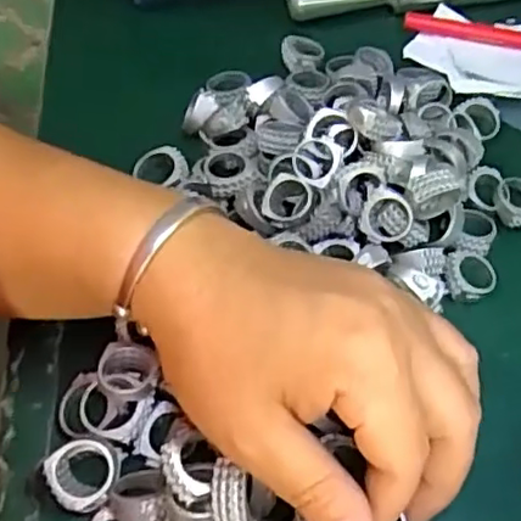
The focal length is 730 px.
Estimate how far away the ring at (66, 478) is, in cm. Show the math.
Edges: (42, 473), (119, 473)
True size ≈ 2.7 cm
Size in pixels = 119 - 42 = 77 px
Depth = focal length × true size / size in pixels = 730 × 2.7 / 77 = 25.6 cm
